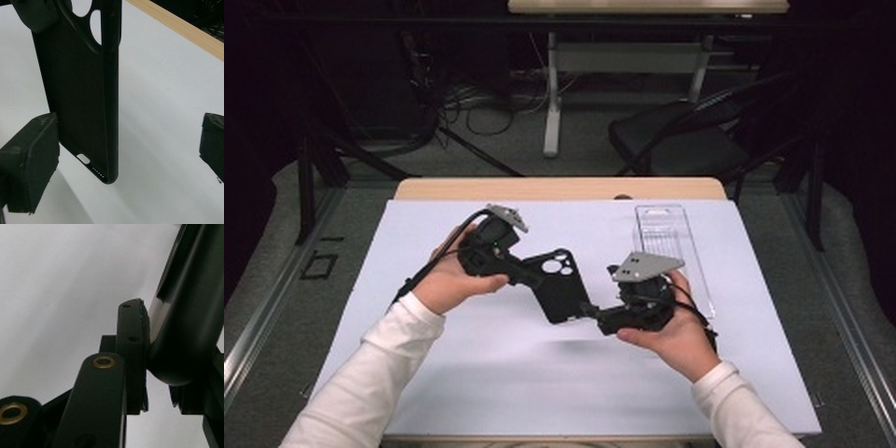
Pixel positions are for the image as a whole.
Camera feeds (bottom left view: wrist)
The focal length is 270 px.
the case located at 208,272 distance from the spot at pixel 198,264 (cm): 0.4
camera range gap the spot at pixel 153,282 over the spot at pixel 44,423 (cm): 21.0
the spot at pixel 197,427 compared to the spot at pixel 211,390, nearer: spot at pixel 211,390
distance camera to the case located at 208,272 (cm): 7.3
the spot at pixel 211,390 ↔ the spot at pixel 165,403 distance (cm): 17.7
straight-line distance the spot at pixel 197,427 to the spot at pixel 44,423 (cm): 21.3
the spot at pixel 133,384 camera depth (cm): 8.5
